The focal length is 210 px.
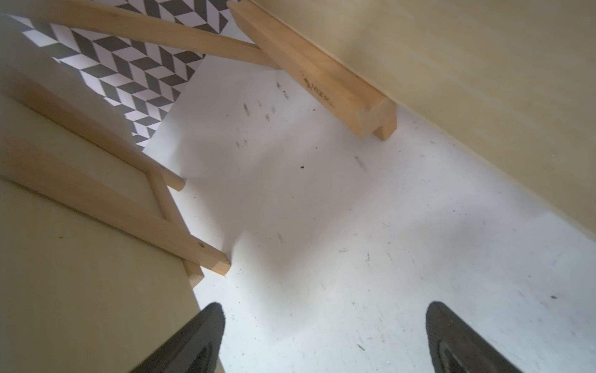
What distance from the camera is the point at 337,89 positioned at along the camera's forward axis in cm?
13.1

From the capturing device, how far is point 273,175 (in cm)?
21.7

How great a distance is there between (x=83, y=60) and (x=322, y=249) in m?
0.459

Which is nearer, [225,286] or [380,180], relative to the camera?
[380,180]

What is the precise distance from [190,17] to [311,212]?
363mm

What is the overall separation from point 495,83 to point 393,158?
0.255 feet

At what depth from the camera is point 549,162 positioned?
0.075 metres

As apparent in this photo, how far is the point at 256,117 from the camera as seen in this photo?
24.9 centimetres

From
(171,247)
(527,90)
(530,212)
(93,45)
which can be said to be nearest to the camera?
(527,90)

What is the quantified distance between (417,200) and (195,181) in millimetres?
272

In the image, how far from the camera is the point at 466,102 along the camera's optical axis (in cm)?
8.8

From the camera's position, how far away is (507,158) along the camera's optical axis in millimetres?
86

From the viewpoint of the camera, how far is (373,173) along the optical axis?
159 mm

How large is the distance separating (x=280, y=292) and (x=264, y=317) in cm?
2.8

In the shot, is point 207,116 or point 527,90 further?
point 207,116

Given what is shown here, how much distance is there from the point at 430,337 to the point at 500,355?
0.100ft

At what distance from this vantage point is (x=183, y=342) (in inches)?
2.72

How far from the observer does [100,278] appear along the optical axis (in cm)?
12.2

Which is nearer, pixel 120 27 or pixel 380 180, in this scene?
pixel 380 180

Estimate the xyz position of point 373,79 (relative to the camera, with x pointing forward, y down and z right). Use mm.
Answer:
(125, -59, 45)

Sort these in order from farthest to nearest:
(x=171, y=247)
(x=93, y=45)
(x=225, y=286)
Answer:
1. (x=93, y=45)
2. (x=225, y=286)
3. (x=171, y=247)

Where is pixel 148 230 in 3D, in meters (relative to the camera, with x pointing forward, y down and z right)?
(0.166, 0.032, -0.114)

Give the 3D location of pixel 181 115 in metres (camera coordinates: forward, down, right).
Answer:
(0.368, -0.111, -0.197)
